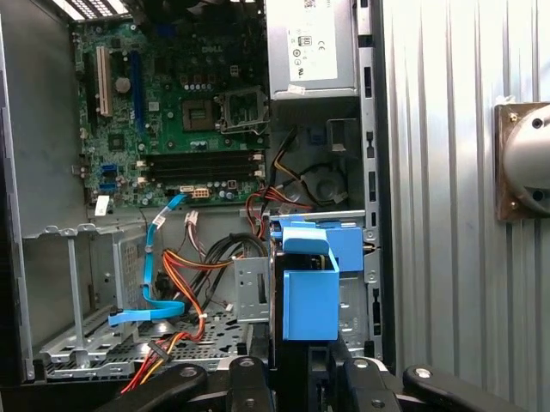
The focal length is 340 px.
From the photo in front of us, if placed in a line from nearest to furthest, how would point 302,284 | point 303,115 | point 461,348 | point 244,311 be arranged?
point 302,284 < point 244,311 < point 303,115 < point 461,348

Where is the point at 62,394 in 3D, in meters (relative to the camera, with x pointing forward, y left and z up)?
(0.303, 0.192, -0.166)

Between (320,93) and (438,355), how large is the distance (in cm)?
40.4

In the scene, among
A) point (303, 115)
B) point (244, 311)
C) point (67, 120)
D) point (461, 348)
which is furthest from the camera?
point (461, 348)

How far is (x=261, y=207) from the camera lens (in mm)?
438

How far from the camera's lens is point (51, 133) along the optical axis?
0.393 m

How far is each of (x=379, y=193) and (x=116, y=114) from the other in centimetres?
35.1

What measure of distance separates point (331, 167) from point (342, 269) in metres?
0.189

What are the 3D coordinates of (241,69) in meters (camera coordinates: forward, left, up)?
(0.437, 0.044, 0.182)

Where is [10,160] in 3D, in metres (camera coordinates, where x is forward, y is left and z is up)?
(0.298, 0.234, 0.044)

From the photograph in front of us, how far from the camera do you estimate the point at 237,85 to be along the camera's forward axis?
439 mm

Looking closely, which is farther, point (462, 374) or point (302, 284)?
point (462, 374)

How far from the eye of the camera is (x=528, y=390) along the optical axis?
47.9 centimetres

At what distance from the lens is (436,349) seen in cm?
47.7

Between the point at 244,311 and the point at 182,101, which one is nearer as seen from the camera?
the point at 244,311

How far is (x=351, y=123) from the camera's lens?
30.8 centimetres

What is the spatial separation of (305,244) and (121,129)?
40.3 centimetres

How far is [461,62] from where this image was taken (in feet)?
1.510

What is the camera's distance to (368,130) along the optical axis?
298mm

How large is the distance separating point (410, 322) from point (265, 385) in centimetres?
43.9

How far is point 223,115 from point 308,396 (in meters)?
0.377

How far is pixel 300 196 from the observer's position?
45.6 centimetres

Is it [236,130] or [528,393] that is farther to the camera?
[528,393]
